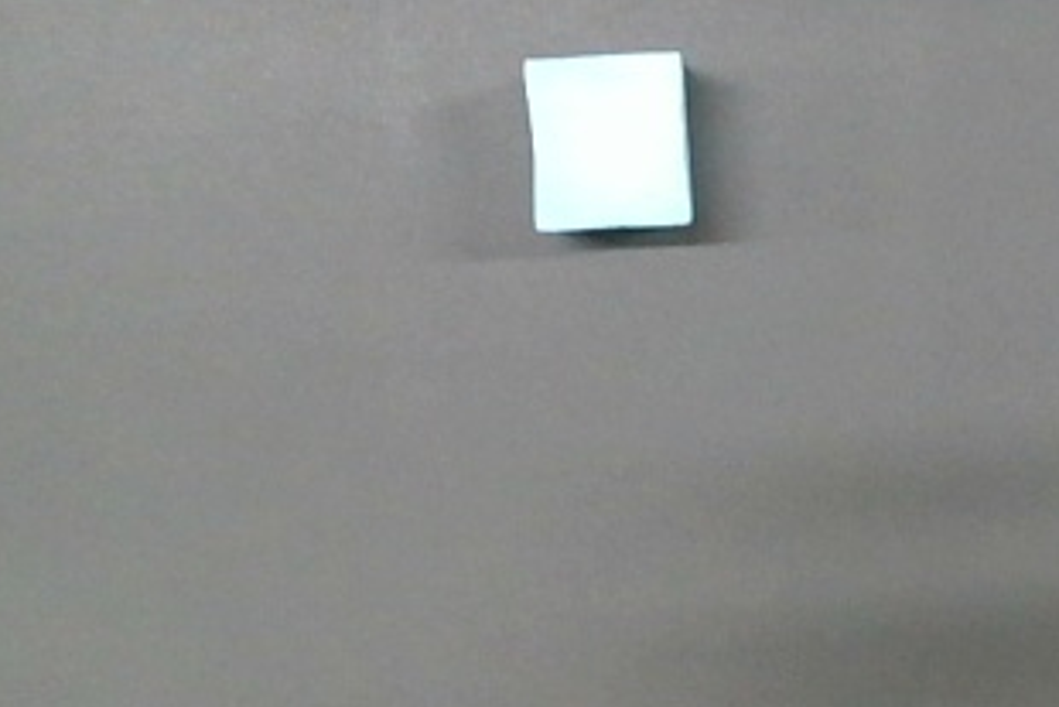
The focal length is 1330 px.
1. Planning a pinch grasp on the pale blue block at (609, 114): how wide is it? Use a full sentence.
Measured across, the pale blue block at (609, 114) comes to 5.5 cm.
